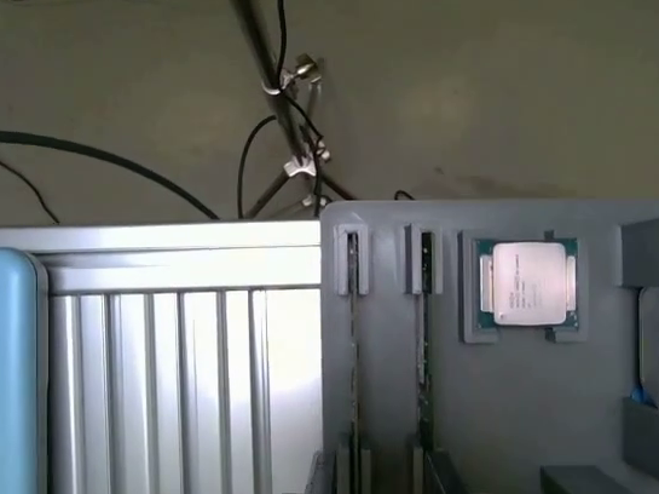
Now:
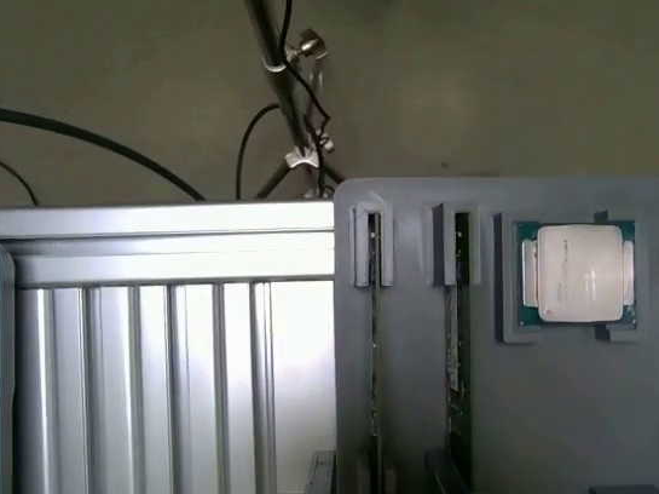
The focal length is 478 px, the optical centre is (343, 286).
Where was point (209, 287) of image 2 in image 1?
[213, 294]
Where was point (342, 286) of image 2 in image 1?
[327, 294]
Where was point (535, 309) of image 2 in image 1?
[490, 314]
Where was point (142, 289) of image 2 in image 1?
[155, 296]
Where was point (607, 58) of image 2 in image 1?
[596, 69]
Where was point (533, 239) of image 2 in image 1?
[490, 254]
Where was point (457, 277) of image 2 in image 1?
[423, 288]
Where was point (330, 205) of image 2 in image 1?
[317, 223]
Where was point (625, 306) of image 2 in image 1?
[568, 312]
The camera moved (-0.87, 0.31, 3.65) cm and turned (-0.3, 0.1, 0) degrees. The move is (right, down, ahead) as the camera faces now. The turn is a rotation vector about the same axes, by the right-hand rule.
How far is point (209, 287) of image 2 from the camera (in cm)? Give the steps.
Match in image 1: (213, 294)
Lens distortion: small
With the camera's turn undone = (213, 294) rotated by (0.3, -0.1, 0) degrees = (212, 291)
Disparity in y = 291 - 287 = 4 px, too small to triangulate
Estimated depth ≈ 22.4 cm
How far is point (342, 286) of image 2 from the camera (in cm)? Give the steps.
Match in image 1: (327, 294)
Lens distortion: small
With the camera's turn undone = (327, 294) rotated by (0.3, -0.1, 0) degrees = (326, 291)
Disparity in x = 326 - 342 = -16 px
Pixels from centre = 326 - 343 = -17 px
Depth = (focal length * move right - pixels from centre * move ahead) / disparity = (478 * (-0.87) - (-17) * 3.65) / (-16) = (-415.86 - (-62.05)) / (-16) = -353.81 / (-16) = 22.1 cm
